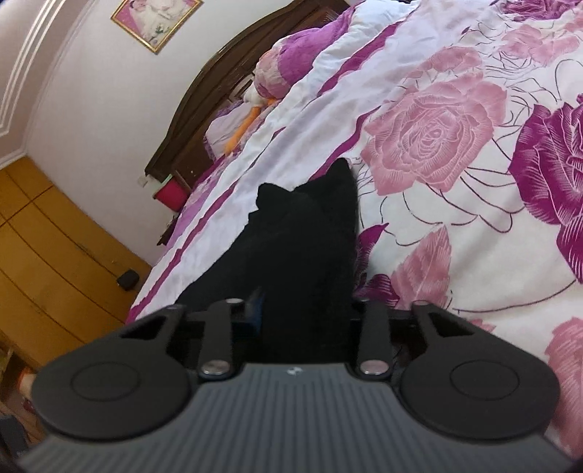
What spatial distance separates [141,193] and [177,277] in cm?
222.4

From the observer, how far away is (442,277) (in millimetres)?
93

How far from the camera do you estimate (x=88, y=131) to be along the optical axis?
1889 mm

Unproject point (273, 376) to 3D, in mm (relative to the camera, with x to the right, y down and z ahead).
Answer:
(-5, 34, 54)

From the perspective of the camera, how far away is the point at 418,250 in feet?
0.364

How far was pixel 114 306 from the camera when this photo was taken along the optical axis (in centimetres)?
195.2

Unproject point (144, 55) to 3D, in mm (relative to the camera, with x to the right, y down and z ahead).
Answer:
(-1234, -1388, 1649)

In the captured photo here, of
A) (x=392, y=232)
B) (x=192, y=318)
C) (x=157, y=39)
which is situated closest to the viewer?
(x=192, y=318)

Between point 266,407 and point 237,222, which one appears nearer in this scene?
point 266,407

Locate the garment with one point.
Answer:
[302,237]

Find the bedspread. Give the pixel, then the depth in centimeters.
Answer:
[455, 145], 12.5 centimeters

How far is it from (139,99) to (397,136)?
2372 mm

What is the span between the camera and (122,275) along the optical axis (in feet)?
7.198

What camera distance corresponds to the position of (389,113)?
20.0 centimetres

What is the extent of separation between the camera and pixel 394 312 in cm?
8.5

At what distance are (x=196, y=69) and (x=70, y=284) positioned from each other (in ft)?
6.841

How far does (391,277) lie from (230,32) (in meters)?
2.210

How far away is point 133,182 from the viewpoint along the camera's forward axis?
2.183 metres

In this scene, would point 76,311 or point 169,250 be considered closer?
point 169,250
